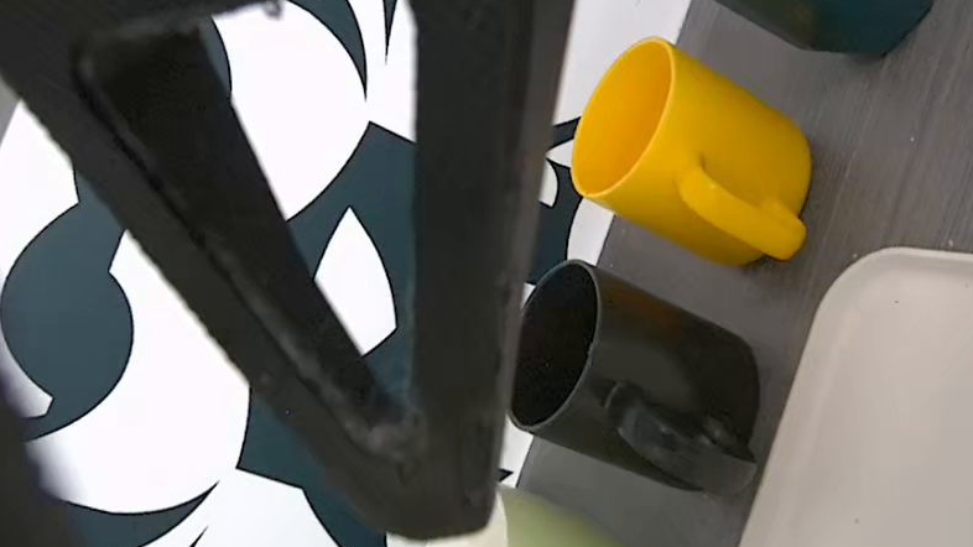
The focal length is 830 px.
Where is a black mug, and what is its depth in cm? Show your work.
Pixel: (633, 379)
Endpoints: (614, 463), (670, 303)
Apparent size = √((670 − 614)² + (463 − 303)²) = 170 px
Real size ≈ 7.4 cm
Depth = focal length × real size / apparent size = 830 × 7.4 / 170 = 36.1 cm
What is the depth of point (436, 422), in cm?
8.6
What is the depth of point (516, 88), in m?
0.065
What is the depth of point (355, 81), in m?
0.559
